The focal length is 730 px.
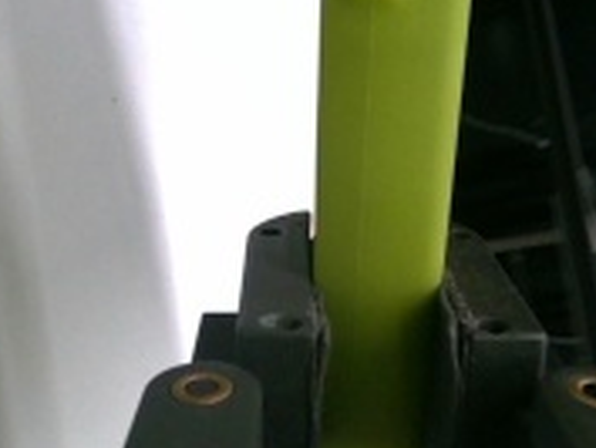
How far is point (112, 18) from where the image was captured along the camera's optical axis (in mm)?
216

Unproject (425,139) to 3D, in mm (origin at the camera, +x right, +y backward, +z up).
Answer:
(13, -74, 9)

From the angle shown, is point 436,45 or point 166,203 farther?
point 166,203

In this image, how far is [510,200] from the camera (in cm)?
177.2

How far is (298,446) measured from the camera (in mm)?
74

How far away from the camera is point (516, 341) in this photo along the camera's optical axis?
0.070 m

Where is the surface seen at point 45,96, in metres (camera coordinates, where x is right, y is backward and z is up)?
(-0.064, -0.183, 0.032)

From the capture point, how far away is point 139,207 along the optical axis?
0.696 ft

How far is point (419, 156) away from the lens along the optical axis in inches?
2.94

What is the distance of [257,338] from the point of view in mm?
71

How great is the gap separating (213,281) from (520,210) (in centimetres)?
164.0

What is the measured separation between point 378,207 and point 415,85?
0.013 m

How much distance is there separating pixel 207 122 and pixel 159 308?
0.077 metres

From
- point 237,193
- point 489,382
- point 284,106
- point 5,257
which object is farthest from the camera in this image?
point 284,106

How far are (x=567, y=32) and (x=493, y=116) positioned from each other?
23.6 centimetres

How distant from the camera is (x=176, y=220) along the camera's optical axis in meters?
0.229

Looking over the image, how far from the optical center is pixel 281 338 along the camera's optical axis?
7.1cm

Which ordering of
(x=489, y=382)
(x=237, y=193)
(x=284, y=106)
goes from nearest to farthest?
(x=489, y=382)
(x=237, y=193)
(x=284, y=106)

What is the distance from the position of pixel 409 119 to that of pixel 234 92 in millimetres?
215

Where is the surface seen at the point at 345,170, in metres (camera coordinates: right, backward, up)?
(0.005, -0.075, 0.006)

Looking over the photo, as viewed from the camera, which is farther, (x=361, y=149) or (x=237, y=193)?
(x=237, y=193)

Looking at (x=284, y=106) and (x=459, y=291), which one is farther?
(x=284, y=106)

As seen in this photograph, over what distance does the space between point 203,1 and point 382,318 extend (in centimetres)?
21.8
